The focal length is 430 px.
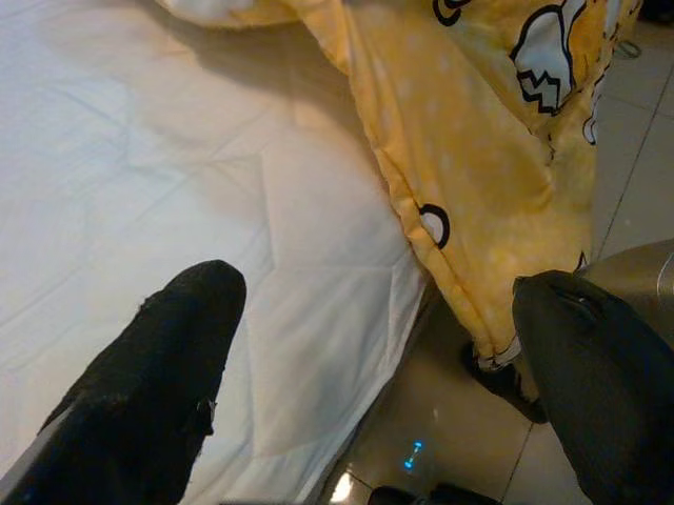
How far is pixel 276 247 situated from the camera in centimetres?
27.7

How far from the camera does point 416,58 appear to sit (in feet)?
0.892

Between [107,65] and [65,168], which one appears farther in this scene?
[107,65]

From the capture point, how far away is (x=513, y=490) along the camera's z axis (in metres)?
0.779

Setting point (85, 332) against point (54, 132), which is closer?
point (85, 332)

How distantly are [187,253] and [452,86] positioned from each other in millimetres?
208

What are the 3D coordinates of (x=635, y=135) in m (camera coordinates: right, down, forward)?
(0.696, -0.277, 1.009)

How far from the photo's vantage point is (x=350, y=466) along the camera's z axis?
80.9 cm

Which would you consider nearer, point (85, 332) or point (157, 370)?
point (157, 370)

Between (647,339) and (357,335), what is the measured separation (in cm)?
23.5

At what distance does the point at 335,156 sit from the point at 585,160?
0.333m

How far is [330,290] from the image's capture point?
28.3 centimetres

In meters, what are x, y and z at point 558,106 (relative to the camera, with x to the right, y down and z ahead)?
(0.213, -0.142, 0.417)

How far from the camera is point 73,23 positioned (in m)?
0.363

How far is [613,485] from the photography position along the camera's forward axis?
0.065 m

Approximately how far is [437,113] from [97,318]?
0.251 meters

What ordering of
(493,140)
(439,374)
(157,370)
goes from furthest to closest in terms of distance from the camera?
(439,374)
(493,140)
(157,370)

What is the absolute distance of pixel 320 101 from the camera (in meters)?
0.319

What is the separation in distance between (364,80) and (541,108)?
0.223 m

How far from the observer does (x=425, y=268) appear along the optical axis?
33.8 centimetres

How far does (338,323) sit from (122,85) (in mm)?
246

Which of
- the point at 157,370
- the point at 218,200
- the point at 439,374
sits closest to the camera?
the point at 157,370

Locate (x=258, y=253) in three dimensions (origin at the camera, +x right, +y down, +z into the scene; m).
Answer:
(-0.053, 0.001, 0.274)
